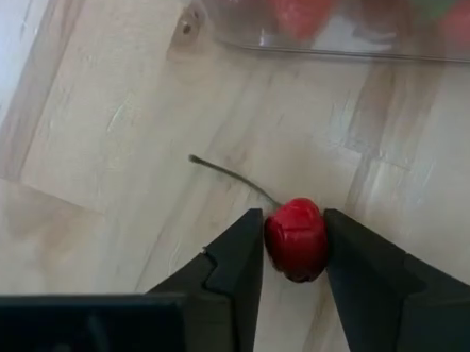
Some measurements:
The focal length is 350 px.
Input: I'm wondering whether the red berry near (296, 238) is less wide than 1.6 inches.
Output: Yep
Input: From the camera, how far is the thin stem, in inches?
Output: 4.4 inches
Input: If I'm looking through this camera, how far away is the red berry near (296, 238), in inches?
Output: 3.8 inches
